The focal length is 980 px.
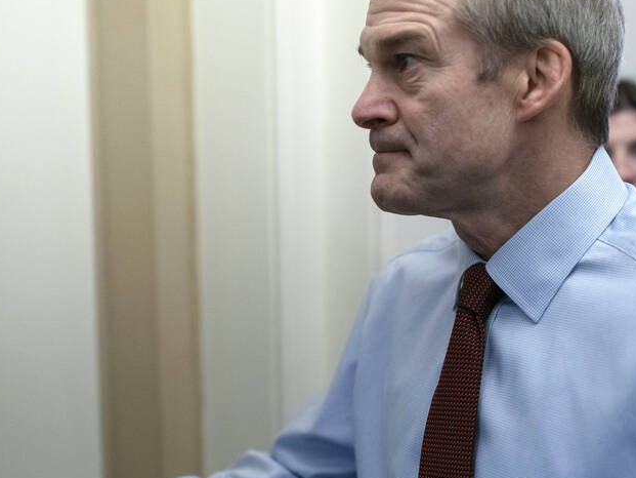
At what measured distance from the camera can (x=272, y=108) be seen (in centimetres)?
148

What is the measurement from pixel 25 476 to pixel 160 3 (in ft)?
2.32

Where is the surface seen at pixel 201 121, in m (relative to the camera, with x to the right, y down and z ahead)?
(-0.18, -0.18, 1.51)

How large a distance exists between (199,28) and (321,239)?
37 centimetres

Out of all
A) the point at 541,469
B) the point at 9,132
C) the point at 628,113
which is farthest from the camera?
the point at 628,113

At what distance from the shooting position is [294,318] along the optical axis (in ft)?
5.00

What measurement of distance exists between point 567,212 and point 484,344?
0.49 feet

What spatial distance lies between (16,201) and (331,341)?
21.0 inches

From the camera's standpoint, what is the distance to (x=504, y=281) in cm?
95

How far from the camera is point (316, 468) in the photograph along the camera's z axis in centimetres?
116

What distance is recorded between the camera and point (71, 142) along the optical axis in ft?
4.69

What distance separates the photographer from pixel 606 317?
0.90 m

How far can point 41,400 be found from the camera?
137 cm

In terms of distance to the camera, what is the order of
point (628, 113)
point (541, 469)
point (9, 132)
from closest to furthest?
point (541, 469)
point (9, 132)
point (628, 113)

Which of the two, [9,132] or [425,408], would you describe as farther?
[9,132]

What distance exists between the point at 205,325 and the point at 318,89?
1.32ft

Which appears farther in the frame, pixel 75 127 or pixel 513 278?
pixel 75 127

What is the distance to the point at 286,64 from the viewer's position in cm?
149

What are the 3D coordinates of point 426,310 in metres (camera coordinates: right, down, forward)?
(0.12, 0.08, 1.08)

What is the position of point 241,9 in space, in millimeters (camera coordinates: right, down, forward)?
(-114, -338, 1479)

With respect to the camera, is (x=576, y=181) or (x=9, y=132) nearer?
(x=576, y=181)

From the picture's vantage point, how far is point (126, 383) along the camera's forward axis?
58.6 inches

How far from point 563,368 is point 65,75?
859 mm
